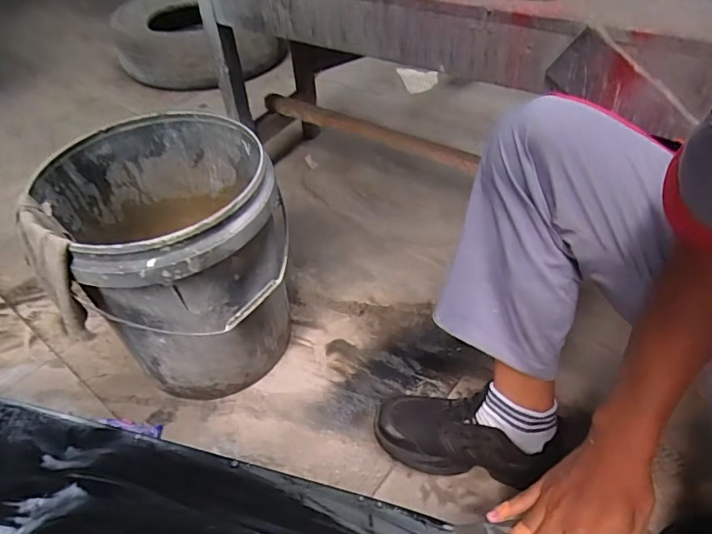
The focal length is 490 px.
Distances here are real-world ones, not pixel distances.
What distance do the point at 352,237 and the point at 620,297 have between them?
65.5 centimetres

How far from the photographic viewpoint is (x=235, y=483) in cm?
48.9

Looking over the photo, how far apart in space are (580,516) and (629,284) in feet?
0.752

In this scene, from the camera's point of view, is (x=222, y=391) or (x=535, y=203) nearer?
(x=535, y=203)

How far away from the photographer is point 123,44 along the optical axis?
1590 mm

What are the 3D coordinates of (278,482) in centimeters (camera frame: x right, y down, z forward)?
(-7.7, 21.5, 49.2)

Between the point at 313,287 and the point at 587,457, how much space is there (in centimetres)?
63.7

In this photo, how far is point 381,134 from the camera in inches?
41.45

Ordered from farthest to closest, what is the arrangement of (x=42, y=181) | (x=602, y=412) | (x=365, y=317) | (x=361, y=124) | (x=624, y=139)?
(x=361, y=124) → (x=365, y=317) → (x=42, y=181) → (x=624, y=139) → (x=602, y=412)

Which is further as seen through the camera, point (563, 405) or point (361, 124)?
point (361, 124)

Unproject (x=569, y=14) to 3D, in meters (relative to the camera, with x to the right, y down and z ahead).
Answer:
(0.271, -0.320, 0.618)

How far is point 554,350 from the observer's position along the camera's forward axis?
586 millimetres

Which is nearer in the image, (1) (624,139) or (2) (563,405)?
(1) (624,139)

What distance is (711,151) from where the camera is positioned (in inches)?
12.68

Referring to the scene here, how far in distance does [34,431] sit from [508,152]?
58.9 cm

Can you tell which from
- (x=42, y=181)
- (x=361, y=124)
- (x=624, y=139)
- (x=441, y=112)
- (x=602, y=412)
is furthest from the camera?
(x=441, y=112)

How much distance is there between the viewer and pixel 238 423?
2.587 feet

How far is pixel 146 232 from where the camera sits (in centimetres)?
85.1

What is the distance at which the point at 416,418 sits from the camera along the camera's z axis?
69.2 centimetres

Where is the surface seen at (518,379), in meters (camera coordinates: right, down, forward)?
(0.212, 0.147, 0.638)

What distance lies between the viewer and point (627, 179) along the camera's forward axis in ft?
1.583

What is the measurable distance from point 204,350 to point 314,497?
312 mm

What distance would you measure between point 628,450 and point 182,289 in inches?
20.12
